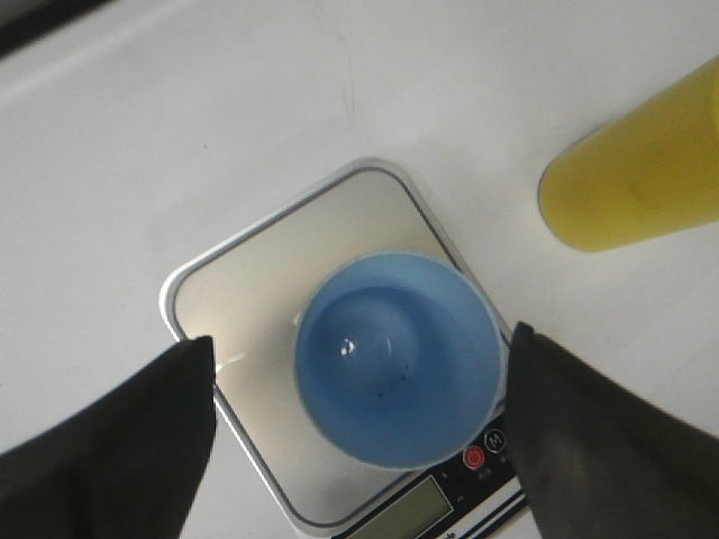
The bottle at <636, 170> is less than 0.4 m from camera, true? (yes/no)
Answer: yes
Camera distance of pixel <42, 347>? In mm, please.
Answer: 279 mm
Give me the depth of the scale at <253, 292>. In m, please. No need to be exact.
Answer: 0.26 m
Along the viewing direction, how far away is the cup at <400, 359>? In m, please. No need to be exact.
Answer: 0.27 m
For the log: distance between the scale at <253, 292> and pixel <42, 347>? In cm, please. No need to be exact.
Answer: 11 cm
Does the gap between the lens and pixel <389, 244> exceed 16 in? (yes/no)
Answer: no
